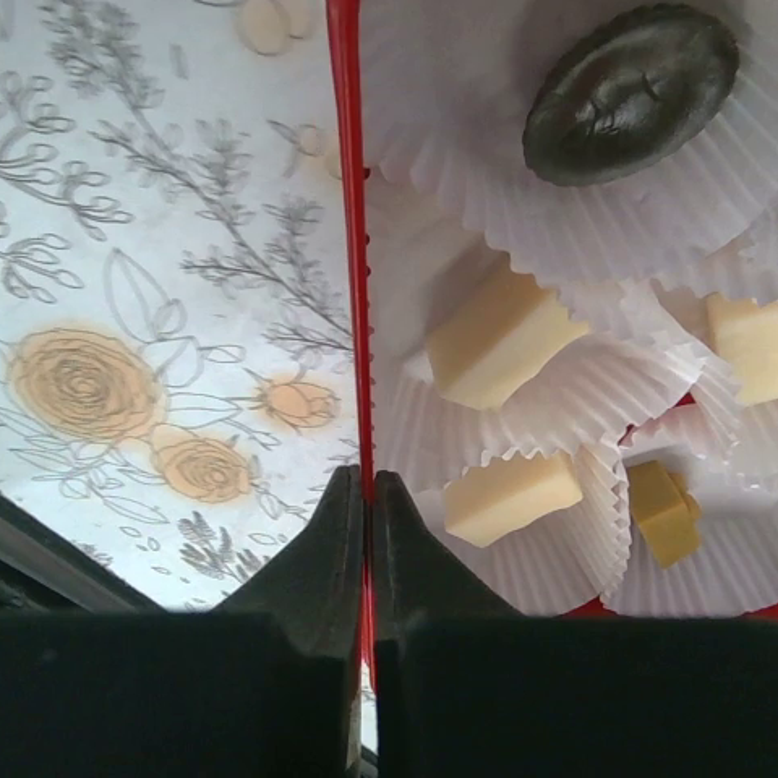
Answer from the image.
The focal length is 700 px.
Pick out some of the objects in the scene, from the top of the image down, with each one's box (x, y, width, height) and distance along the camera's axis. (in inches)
dark chocolate: [524, 5, 215, 181], 4.4 in
white paper candy cup: [368, 178, 335, 313], 5.9 in
white chocolate: [426, 266, 162, 144], 5.7 in
white paper candy cup: [415, 446, 216, 168], 7.7 in
white chocolate: [442, 452, 140, 96], 7.0 in

